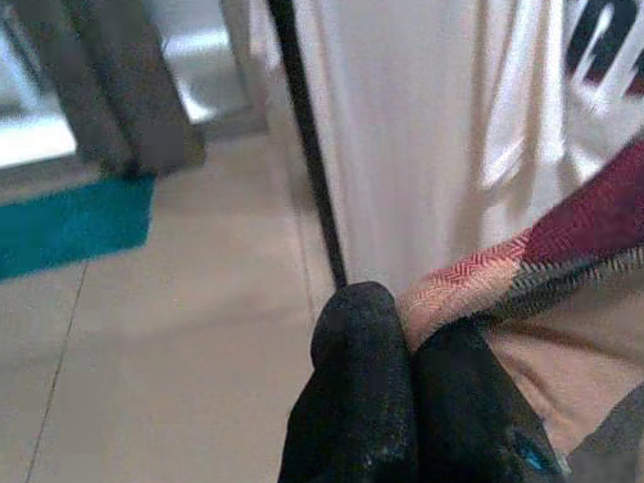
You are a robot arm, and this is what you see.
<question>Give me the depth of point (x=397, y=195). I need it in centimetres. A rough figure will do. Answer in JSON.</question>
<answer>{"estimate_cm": 71}</answer>
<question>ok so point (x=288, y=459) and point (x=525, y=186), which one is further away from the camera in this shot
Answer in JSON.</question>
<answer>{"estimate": "point (x=525, y=186)"}</answer>
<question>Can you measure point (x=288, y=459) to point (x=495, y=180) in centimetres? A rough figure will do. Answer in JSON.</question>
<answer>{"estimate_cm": 54}</answer>
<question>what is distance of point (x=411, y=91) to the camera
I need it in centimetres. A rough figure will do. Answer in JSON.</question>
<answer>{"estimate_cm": 59}</answer>
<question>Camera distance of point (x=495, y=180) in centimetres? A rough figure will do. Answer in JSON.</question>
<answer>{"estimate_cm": 56}</answer>
